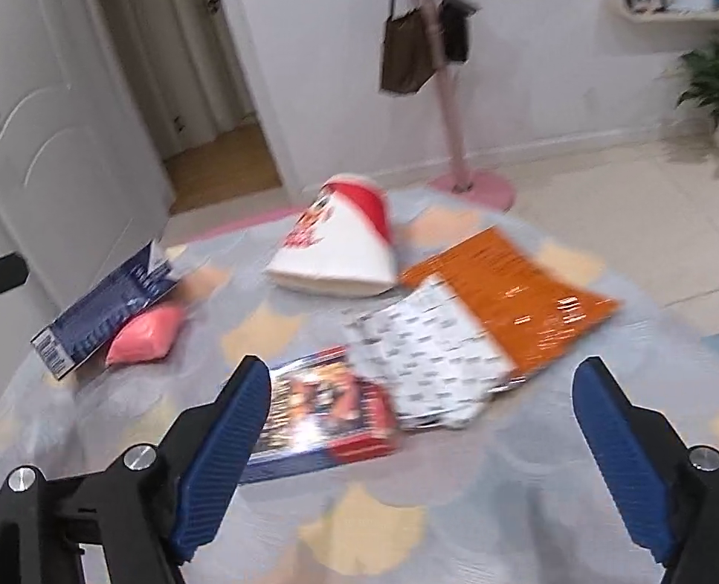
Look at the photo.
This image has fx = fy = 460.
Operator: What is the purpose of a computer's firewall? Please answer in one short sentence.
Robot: A firewall monitors network traffic and blocks connections that are not permitted.
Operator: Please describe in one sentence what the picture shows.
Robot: The picture shows a two-fingered gripper with blue pads above a patterned cloth on which boxes, packets and a red and white paper container are scattered, with a door and a stand holding bags in the background.
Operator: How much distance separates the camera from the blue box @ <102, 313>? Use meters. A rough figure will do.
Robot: 0.29
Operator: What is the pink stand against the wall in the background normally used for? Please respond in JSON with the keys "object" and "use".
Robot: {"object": "pink stand", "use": "hanging items such as bags, coats or hats"}
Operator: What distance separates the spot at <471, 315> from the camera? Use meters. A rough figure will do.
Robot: 0.24
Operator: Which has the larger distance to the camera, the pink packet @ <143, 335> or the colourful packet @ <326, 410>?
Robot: pink packet
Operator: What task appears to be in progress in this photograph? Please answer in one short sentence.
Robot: A gripper appears to be about to pick up or tidy items scattered on a cloth-covered surface.
